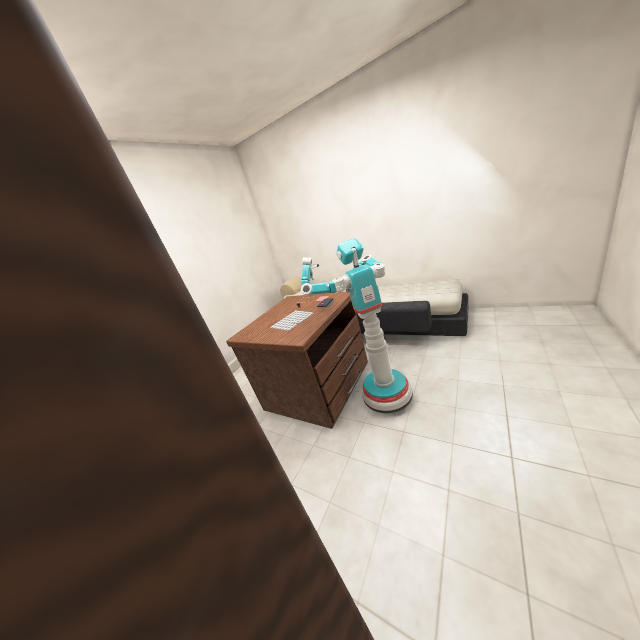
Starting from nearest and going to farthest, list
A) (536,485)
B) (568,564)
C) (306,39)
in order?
(568,564), (536,485), (306,39)

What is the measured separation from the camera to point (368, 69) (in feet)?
7.541

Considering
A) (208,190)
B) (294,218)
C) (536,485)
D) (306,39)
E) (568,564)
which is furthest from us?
(294,218)

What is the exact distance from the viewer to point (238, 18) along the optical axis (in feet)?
4.506

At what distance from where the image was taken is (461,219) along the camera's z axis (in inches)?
99.46

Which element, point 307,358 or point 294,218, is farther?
point 294,218

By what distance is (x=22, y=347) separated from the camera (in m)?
0.062

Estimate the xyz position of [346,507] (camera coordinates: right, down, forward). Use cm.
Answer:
(15.2, 107.6, 139.7)

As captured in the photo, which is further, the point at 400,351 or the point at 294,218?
the point at 294,218

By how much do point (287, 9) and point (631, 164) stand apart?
2.596 m

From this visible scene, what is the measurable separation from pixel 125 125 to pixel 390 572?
3.556 meters

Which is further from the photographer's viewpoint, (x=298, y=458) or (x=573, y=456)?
(x=298, y=458)

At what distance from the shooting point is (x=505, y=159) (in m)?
2.159

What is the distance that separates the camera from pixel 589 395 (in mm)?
1582

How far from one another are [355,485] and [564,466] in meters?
1.118

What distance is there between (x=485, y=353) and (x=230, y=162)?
12.460 ft

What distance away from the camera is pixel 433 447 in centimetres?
156.4

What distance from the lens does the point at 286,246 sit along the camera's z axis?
374.6 cm

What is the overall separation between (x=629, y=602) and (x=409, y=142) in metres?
3.188

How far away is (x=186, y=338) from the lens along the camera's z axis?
97mm

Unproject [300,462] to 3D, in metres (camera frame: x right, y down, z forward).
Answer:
(-0.139, 1.012, 1.730)

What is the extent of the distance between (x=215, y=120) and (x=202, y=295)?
1.825 meters

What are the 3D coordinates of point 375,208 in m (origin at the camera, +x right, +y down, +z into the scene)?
(0.654, -1.314, 2.870)
